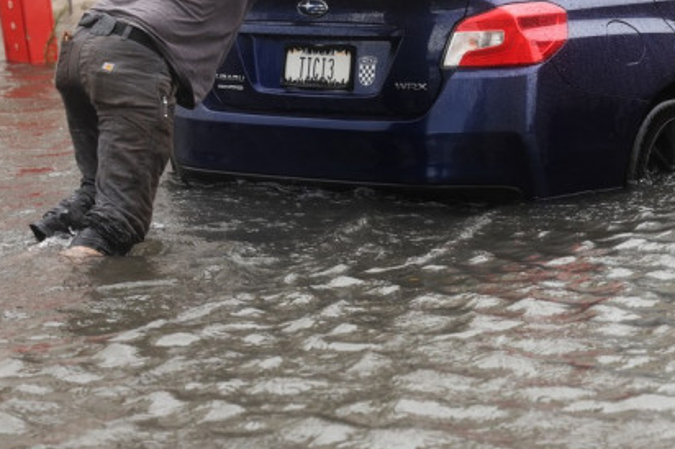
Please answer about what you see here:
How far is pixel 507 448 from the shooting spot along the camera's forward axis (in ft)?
13.4

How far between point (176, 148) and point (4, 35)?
18.9ft

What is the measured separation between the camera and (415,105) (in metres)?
6.24

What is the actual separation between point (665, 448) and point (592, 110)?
2466 mm

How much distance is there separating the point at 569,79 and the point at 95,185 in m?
1.74

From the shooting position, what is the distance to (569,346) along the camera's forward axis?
489 cm

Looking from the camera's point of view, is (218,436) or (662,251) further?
(662,251)

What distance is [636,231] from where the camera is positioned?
6.19m

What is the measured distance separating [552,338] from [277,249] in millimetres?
1448

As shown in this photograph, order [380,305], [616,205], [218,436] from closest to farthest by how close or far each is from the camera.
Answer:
[218,436], [380,305], [616,205]

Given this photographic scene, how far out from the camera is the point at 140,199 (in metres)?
6.06

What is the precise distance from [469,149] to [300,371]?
165 cm

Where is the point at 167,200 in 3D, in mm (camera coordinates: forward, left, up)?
(7011, 670, 95)

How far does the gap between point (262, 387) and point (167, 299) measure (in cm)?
101

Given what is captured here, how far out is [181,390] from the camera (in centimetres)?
463

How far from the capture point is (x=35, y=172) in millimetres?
8011

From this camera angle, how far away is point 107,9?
6.10 metres

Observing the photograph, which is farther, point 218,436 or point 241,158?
point 241,158

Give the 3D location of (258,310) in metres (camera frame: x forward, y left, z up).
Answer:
(5.39, 0.24, -0.26)

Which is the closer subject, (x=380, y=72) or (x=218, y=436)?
(x=218, y=436)

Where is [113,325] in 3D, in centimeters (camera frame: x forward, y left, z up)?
(527, 66, -30)

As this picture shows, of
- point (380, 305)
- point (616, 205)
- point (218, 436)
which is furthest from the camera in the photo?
point (616, 205)

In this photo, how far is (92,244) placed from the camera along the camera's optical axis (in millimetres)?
6035
